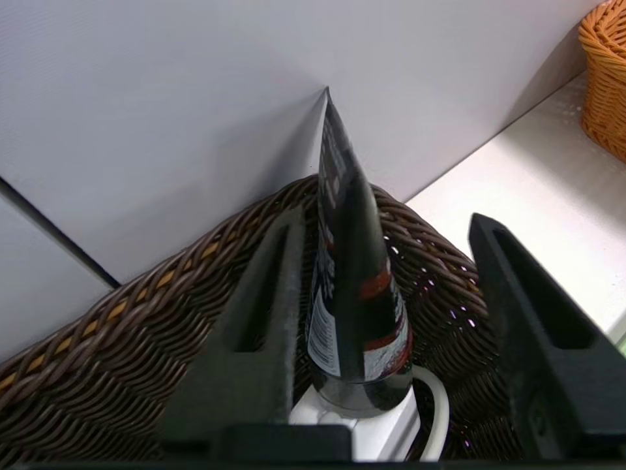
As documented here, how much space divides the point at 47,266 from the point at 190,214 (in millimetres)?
50

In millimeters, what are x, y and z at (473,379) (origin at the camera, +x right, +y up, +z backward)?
(74, -66, -186)

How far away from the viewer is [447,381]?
0.666ft

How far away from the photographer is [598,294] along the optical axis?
0.271m

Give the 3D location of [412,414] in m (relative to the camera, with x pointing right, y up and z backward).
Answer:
(0.046, -0.083, -0.191)

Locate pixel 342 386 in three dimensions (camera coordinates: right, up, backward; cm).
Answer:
(1.2, -6.1, -16.8)

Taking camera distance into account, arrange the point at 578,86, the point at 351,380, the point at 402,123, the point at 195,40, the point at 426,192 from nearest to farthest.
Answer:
1. the point at 195,40
2. the point at 351,380
3. the point at 402,123
4. the point at 426,192
5. the point at 578,86

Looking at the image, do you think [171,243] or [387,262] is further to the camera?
[171,243]

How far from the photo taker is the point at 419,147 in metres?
0.265

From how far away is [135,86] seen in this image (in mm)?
121

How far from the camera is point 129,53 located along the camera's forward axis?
0.114 metres

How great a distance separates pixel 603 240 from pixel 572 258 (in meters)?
0.032

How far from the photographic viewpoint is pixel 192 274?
0.176 m

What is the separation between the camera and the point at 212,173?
163mm

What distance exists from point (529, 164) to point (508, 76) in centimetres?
8.4

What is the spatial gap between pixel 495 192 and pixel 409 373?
0.198 meters

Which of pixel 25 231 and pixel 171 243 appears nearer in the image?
pixel 25 231

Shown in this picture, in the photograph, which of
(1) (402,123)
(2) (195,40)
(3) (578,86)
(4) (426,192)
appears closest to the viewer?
(2) (195,40)

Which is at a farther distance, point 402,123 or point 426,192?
point 426,192

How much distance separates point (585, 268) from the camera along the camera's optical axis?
28.2 centimetres

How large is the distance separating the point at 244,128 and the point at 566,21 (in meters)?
0.256

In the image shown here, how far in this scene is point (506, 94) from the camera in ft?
0.974

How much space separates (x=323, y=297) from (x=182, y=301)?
0.065 meters
